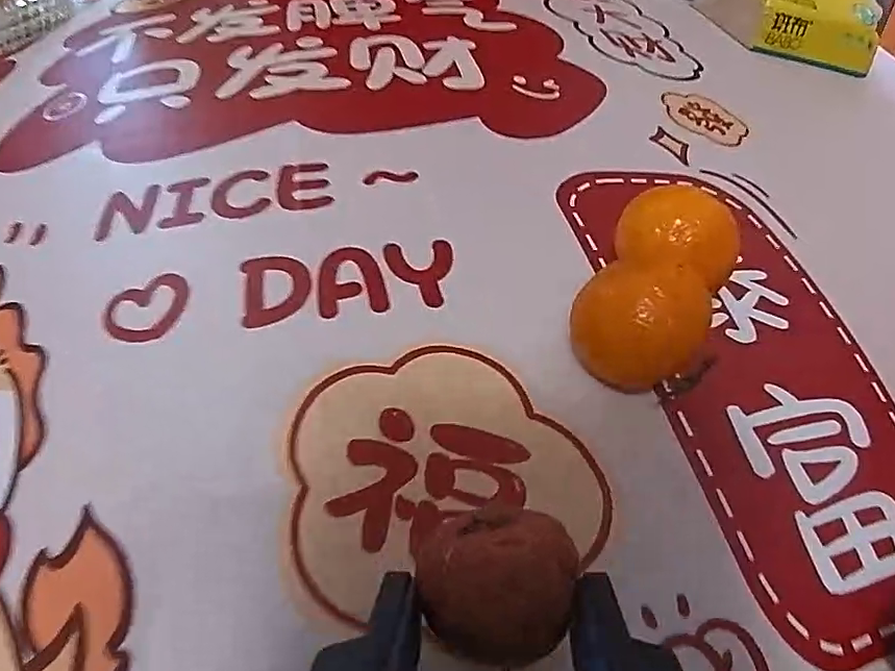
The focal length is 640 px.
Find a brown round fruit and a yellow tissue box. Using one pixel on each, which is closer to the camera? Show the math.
Brown round fruit: at (497, 597), depth ≈ 10.3 cm
Yellow tissue box: at (797, 8), depth ≈ 36.3 cm
Comparison: 10.3 < 36.3
Closer: brown round fruit
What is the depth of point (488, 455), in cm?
16.5
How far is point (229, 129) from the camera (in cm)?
24.3
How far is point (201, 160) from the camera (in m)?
0.228
